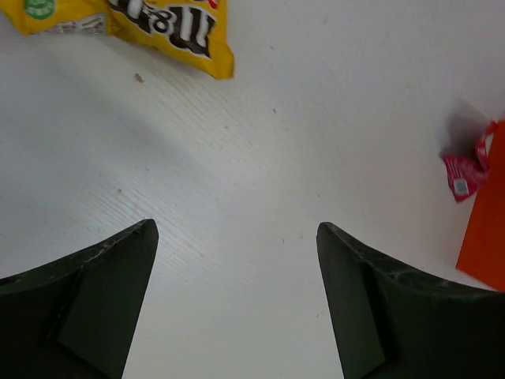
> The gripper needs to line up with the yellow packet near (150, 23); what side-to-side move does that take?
48 mm to the left
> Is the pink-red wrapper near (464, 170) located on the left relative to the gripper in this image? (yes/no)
no
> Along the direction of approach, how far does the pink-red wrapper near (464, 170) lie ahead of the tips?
about 156 mm
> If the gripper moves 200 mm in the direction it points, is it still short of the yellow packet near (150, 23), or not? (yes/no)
no
